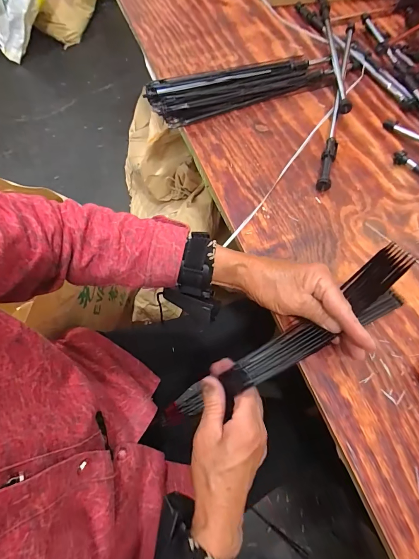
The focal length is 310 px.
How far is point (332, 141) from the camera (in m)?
0.508
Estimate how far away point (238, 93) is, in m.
0.508
